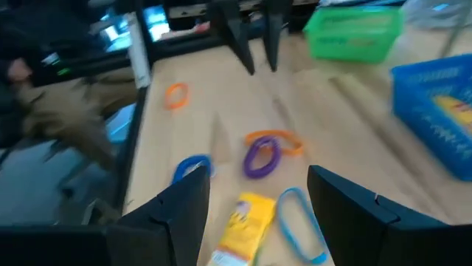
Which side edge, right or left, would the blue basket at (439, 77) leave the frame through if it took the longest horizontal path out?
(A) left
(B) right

(A) left

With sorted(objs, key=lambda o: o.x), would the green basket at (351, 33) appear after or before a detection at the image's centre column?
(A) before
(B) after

(B) after

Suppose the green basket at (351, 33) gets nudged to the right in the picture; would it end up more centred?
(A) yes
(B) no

(B) no

